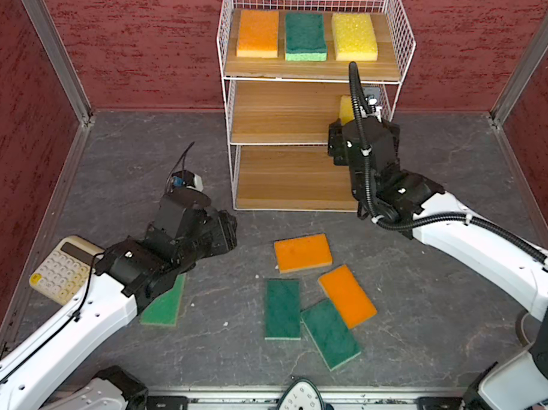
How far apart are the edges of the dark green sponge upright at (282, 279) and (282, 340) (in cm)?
11.7
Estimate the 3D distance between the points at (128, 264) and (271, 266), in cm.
45.3
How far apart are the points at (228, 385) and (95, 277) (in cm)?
41.3
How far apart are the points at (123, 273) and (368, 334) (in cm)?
53.6
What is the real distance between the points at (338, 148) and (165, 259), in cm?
32.8
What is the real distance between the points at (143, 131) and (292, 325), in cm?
65.7
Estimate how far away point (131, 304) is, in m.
0.521
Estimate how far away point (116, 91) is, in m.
1.234
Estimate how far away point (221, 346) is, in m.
0.838
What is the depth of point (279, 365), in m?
0.823
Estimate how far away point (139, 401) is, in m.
0.667
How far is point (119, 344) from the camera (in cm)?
84.7
